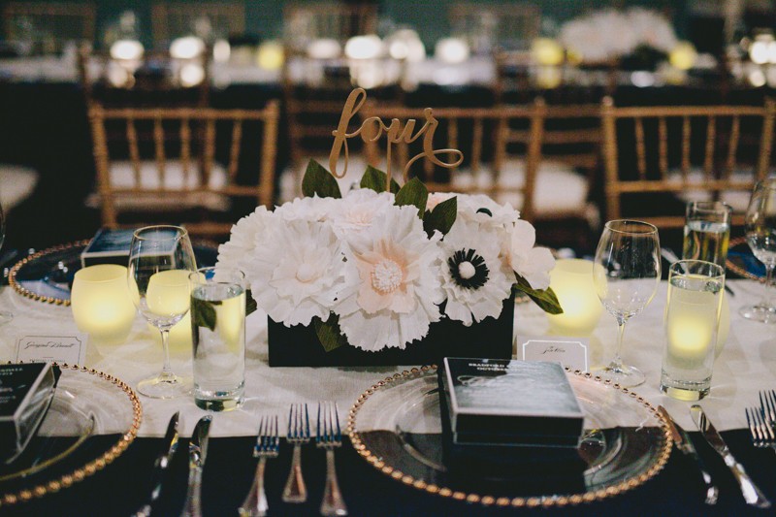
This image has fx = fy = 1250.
From this vantage point, how far off is the black planter box at (413, 352)?
A) 1.47m
B) 0.72m
A)

How far is the spot at (314, 231) from where the picture was taken?
A) 8.56m
B) 4.65m
C) 1.37m
D) 2.52m
C)

What margin of depth does the spot at (746, 352) have over the spot at (492, 405)?
A) 0.29m
B) 0.17m
A)

